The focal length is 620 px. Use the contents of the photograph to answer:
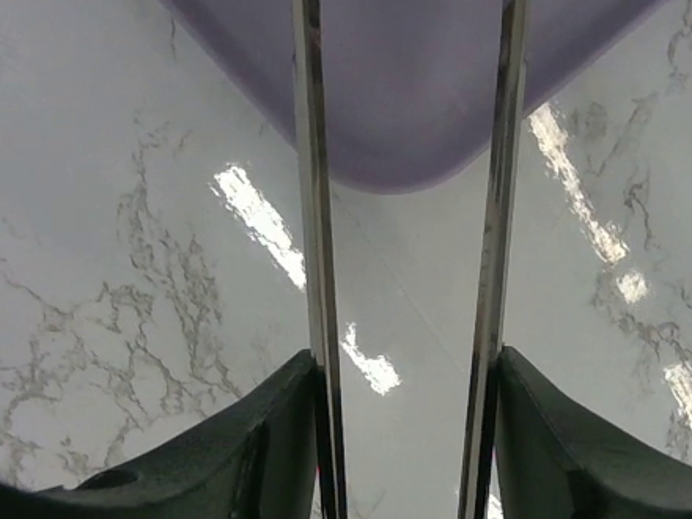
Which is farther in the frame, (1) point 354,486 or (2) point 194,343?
(1) point 354,486

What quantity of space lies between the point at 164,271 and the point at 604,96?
0.154 meters

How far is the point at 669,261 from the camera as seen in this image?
0.682 feet

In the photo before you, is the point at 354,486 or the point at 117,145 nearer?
the point at 117,145

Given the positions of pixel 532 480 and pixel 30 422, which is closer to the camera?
pixel 532 480

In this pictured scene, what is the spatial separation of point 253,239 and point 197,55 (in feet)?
0.192

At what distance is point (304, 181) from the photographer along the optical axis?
0.645 ft

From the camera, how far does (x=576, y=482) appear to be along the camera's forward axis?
2.85 inches

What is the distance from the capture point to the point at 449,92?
18.8 cm

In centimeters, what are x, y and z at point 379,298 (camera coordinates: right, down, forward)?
(1.2, 1.3, 21.5)

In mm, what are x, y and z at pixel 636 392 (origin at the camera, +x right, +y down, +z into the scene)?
(112, 51, 226)

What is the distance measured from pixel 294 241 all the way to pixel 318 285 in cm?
1.7

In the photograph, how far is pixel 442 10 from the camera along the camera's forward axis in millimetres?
180

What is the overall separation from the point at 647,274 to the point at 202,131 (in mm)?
158

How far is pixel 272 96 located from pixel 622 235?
124mm

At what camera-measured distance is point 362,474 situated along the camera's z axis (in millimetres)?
241

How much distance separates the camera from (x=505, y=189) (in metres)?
0.199

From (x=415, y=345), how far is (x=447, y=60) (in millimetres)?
98

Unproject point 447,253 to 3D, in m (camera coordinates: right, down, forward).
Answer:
(0.035, -0.002, 0.209)

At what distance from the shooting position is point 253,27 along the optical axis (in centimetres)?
18.3

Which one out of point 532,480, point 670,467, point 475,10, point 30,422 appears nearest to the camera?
point 670,467

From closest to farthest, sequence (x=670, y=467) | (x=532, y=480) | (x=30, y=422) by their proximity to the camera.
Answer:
(x=670, y=467) → (x=532, y=480) → (x=30, y=422)

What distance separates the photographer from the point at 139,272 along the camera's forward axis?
214 millimetres
